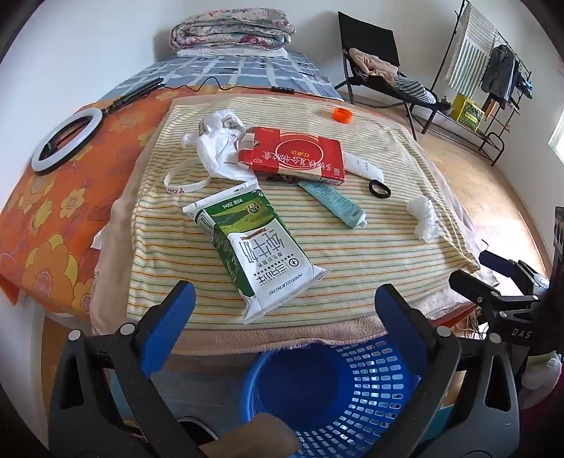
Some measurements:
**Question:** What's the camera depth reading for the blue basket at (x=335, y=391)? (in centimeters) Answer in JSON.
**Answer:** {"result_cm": 37.2}

